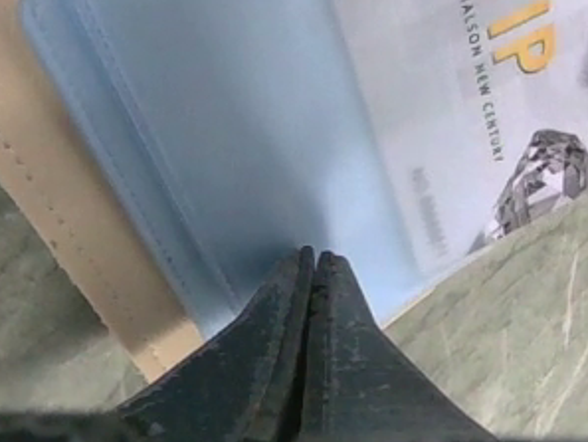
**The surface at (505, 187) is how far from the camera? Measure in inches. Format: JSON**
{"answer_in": 6.5}

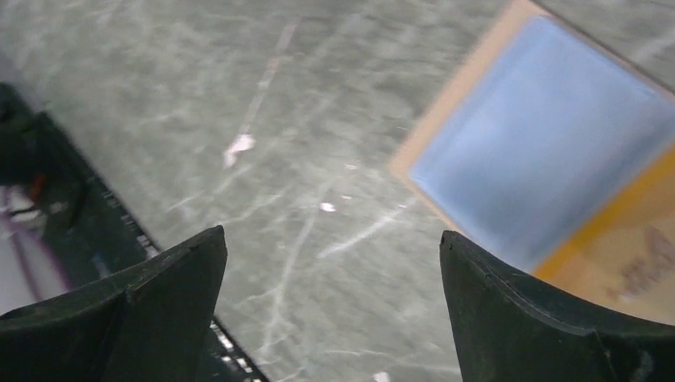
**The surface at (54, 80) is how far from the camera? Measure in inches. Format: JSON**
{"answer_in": 16.8}

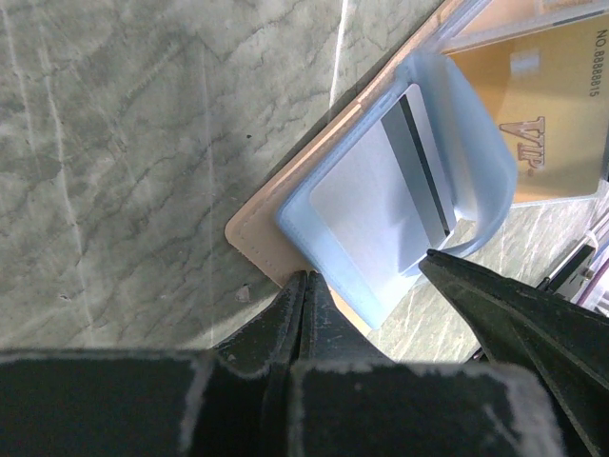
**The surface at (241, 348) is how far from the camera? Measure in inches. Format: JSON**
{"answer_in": 3.1}

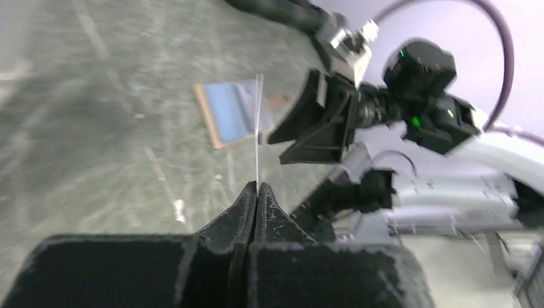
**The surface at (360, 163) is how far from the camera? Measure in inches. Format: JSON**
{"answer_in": 32.9}

